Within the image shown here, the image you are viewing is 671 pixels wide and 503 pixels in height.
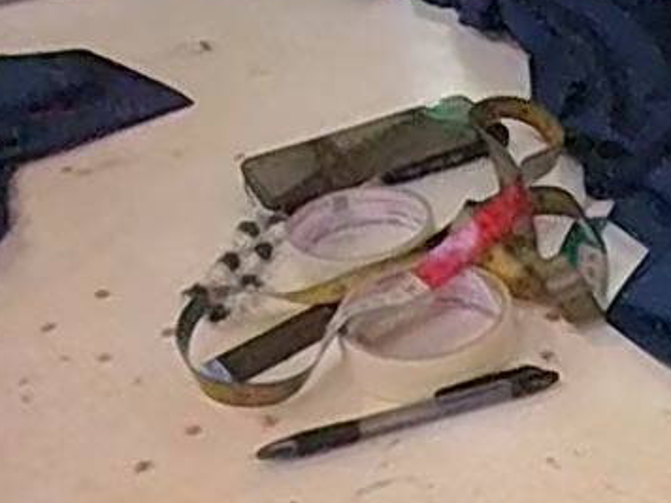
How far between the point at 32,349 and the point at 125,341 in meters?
0.05

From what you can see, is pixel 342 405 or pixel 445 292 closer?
pixel 342 405

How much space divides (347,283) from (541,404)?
0.427 ft

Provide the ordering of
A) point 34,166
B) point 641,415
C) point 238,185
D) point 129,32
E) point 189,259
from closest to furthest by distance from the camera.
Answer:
1. point 641,415
2. point 189,259
3. point 238,185
4. point 34,166
5. point 129,32

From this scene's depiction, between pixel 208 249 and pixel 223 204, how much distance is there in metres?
0.05

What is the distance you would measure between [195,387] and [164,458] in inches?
1.68

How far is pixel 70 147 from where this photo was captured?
0.84 metres

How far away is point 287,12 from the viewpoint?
1.02 metres

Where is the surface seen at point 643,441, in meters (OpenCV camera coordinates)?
(0.133, 0.082, 0.494)

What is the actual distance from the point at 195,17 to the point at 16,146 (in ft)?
0.87

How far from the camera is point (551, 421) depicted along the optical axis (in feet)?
1.68

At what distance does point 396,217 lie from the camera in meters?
0.68

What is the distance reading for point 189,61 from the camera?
963 millimetres

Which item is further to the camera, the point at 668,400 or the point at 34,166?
the point at 34,166

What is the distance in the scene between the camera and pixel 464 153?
0.73m

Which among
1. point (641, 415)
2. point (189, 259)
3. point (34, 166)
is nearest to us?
point (641, 415)

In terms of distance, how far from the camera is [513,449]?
500 millimetres

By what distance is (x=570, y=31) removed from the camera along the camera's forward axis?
2.691 ft

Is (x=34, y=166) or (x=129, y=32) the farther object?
(x=129, y=32)

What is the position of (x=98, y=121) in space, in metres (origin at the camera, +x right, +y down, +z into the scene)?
(-0.170, -0.095, 0.867)

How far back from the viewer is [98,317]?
0.65 meters

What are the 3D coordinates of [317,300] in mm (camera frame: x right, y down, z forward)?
(-9, 26, 612)
